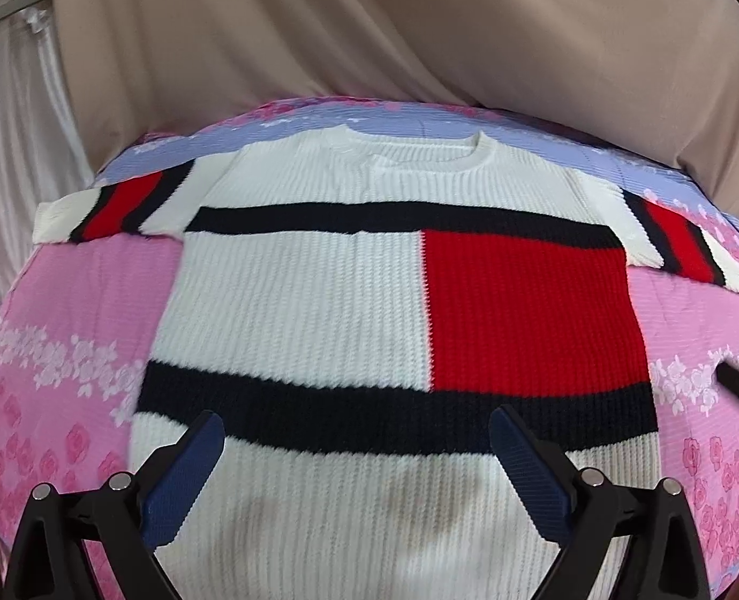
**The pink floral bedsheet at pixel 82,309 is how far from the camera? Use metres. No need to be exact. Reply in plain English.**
The pink floral bedsheet at pixel 82,309 lies at roughly 0.28 m from the camera.

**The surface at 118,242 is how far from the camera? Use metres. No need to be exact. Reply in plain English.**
The surface at 118,242 lies at roughly 0.34 m from the camera.

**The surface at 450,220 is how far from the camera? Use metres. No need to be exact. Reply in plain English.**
The surface at 450,220 lies at roughly 0.34 m from the camera.

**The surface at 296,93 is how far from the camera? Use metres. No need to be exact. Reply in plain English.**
The surface at 296,93 lies at roughly 0.57 m from the camera.

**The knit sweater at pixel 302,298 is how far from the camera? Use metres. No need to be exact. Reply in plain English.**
The knit sweater at pixel 302,298 lies at roughly 0.28 m from the camera.

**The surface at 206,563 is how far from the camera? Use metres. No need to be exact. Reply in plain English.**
The surface at 206,563 lies at roughly 0.15 m from the camera.

